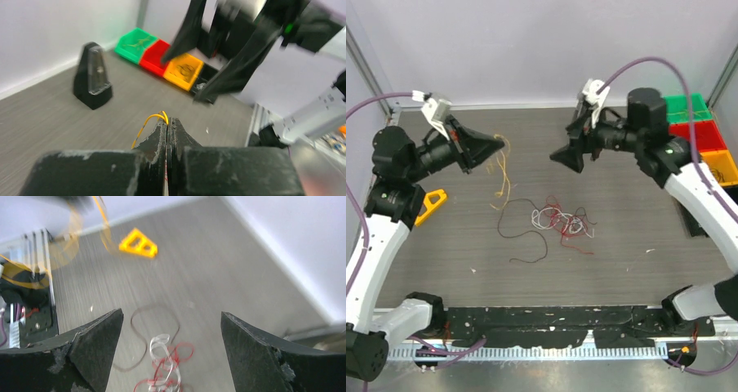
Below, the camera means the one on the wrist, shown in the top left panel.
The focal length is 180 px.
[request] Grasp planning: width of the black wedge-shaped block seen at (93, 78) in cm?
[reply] approx. 10.7 centimetres
